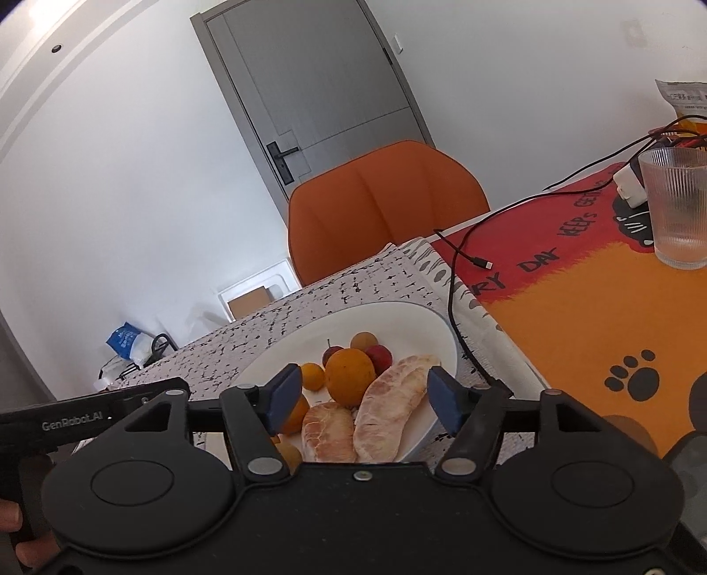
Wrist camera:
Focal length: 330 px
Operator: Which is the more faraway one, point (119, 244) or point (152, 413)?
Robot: Point (119, 244).
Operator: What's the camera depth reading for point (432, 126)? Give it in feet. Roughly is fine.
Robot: About 5 ft.
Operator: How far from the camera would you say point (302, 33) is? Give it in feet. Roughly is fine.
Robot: About 4 ft.
